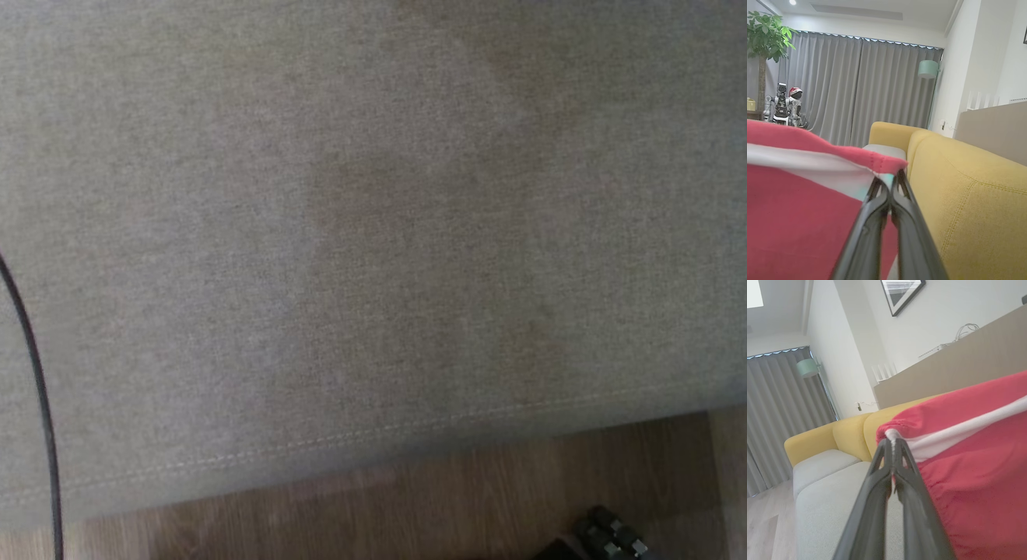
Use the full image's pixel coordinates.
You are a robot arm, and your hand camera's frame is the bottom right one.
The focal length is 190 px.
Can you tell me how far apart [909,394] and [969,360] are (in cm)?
56.6

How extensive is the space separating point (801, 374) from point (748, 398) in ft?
2.903

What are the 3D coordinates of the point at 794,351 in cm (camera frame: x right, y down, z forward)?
(-162.8, -121.0, 329.7)

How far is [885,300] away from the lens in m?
1.639

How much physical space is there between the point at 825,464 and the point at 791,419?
195.8 centimetres

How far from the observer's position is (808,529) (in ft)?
2.522

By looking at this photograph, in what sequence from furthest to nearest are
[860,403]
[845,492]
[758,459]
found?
[758,459], [860,403], [845,492]

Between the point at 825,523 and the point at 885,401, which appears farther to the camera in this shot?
the point at 885,401

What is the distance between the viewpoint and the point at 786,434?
3.234m

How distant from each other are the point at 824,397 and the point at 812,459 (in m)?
1.601

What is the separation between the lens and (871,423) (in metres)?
1.370

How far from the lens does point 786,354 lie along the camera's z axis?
10.704ft

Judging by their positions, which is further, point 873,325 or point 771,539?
point 873,325

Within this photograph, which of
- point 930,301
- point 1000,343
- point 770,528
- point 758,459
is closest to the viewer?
point 1000,343

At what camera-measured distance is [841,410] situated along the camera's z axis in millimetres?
3144

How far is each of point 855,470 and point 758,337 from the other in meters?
3.010

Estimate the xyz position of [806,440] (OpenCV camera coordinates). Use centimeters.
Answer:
(-102.7, 26.6, 244.6)

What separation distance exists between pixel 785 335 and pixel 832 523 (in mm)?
3365

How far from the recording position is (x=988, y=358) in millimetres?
792

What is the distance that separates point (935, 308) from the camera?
1.245 m

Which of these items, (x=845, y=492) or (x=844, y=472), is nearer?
(x=845, y=492)

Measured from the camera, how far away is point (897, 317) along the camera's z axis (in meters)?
1.615

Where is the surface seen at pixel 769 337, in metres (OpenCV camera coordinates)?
(-1.908, -1.337, 3.030)
